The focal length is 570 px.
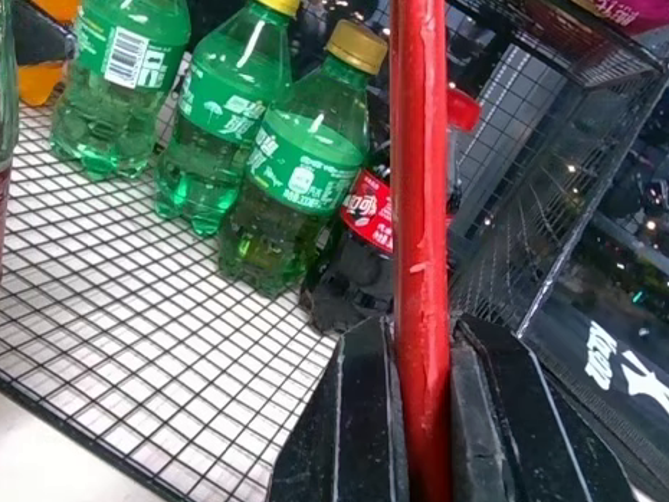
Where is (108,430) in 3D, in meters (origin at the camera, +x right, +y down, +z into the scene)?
(-0.082, 0.066, 0.206)

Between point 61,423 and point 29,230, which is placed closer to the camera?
point 61,423

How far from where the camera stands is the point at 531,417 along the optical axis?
0.065 m

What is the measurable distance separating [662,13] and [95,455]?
0.783ft

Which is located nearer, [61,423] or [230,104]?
[61,423]

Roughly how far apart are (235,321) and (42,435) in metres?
0.130

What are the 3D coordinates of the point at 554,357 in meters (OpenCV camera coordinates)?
(0.167, 0.081, 0.419)

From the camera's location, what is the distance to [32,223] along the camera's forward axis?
29.1 cm

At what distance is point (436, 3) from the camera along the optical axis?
7.6cm

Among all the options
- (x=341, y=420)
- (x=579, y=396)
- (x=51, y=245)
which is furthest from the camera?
(x=579, y=396)

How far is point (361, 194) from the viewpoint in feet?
1.029

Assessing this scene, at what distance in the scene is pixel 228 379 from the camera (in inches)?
10.44

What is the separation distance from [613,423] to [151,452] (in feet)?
1.094

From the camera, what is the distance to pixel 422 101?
75 mm

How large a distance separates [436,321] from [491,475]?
21 millimetres

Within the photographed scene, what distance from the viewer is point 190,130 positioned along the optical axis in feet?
1.094

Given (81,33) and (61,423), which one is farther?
(81,33)

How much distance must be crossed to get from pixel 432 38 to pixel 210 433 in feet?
0.644

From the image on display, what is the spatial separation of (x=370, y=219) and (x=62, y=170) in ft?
0.632

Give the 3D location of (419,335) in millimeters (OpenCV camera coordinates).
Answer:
(11, 11, 73)

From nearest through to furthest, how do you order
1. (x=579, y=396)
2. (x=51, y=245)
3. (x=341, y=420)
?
(x=341, y=420)
(x=51, y=245)
(x=579, y=396)

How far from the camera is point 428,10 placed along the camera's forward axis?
0.075 m

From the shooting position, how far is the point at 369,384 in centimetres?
7.2
